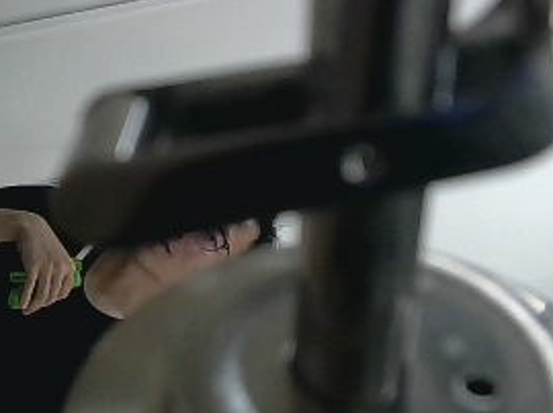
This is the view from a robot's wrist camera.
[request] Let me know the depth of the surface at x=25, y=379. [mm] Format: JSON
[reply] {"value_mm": 1565}
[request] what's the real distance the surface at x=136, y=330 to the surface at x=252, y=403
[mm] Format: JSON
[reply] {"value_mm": 37}
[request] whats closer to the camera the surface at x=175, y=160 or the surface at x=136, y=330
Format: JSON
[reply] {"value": "surface at x=175, y=160"}
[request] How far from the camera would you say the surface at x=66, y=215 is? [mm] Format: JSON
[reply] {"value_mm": 170}
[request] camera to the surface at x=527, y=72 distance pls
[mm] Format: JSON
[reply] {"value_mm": 151}
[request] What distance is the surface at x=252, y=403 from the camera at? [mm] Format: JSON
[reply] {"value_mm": 162}
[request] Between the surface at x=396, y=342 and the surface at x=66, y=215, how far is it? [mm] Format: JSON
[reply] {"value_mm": 63}
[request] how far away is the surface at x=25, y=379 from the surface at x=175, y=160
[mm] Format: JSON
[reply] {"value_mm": 1496}
